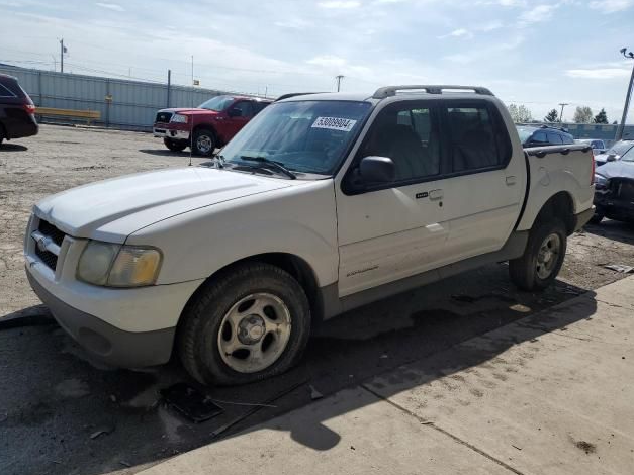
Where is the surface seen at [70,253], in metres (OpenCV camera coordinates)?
(-1.37, 0.09, 2.98)

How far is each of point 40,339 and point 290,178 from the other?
213cm

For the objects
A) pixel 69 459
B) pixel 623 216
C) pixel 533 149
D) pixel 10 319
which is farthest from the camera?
pixel 623 216

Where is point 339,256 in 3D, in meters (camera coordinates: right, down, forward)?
(0.15, 0.12, 3.56)

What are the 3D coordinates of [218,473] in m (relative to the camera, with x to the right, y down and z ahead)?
(-0.47, 1.13, 2.56)

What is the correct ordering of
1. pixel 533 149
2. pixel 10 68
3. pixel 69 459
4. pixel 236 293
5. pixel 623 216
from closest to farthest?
pixel 69 459 < pixel 236 293 < pixel 533 149 < pixel 623 216 < pixel 10 68

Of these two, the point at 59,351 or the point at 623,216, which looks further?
the point at 623,216

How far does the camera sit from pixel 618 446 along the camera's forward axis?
116 inches

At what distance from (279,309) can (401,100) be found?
1.83 metres

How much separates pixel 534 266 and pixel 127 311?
4.01 m

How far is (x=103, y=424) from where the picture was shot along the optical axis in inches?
115

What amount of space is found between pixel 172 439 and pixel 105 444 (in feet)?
1.09

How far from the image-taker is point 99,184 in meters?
3.85

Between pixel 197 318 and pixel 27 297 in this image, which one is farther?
pixel 27 297

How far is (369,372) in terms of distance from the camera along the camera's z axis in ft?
12.0

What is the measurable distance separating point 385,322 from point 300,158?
1.64 meters

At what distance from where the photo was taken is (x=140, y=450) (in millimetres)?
2718

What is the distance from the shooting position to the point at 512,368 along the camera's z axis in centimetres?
381

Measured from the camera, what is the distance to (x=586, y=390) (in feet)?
11.7

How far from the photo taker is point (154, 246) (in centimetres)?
282

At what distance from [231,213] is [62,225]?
1.00 metres

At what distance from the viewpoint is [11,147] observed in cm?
1391

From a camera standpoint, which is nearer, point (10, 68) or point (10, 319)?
point (10, 319)
